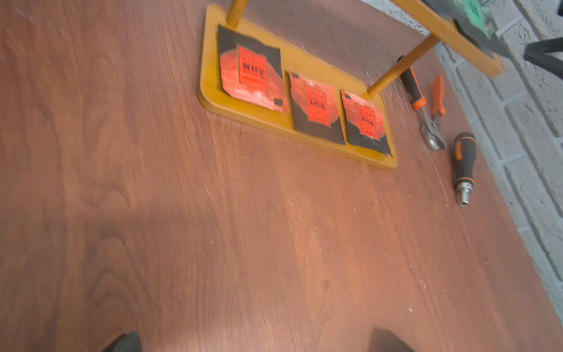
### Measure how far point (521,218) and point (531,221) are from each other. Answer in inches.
about 0.6 inches

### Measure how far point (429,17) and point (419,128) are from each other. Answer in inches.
about 11.2 inches

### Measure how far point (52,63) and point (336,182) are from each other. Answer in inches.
about 11.5 inches

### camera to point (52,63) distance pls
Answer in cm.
about 18.8 centimeters

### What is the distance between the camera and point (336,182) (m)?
about 0.312 meters

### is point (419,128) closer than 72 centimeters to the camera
yep

